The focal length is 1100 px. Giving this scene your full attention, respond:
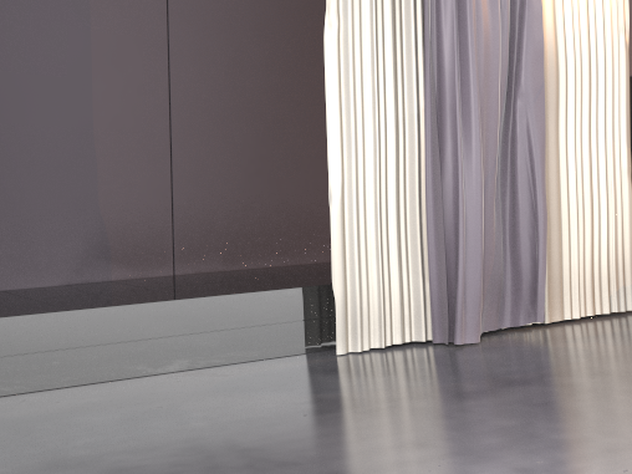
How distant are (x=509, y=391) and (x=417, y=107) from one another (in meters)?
1.58

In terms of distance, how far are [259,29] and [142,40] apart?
0.67m

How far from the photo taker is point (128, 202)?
5651 mm

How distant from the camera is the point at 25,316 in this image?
14.5ft

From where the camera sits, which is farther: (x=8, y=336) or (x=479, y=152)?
(x=479, y=152)

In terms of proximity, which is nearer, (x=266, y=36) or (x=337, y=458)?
(x=337, y=458)

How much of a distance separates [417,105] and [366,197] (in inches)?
19.6

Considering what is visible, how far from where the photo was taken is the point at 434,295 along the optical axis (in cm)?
506

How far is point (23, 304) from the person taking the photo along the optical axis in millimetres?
4771

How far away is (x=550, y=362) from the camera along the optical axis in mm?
4541

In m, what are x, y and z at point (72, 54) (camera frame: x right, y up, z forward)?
(-1.18, 0.90, 5.47)

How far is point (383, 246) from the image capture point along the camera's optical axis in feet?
16.5

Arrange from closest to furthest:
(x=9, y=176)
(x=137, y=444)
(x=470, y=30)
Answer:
(x=137, y=444)
(x=470, y=30)
(x=9, y=176)

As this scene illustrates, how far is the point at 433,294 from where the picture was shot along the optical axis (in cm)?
506

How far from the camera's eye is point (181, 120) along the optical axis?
5.77 m

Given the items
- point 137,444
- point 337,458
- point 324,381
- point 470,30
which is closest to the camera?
point 337,458

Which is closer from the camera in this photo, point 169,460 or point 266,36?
point 169,460

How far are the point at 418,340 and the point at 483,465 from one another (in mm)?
2073

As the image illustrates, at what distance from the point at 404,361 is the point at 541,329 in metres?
1.03

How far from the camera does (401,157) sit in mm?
5077

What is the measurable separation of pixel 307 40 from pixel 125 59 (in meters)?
1.06

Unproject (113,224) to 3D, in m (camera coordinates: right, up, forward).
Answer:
(-1.00, 0.07, 5.62)

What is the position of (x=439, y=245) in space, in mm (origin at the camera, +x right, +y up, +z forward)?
(564, -40, 5007)
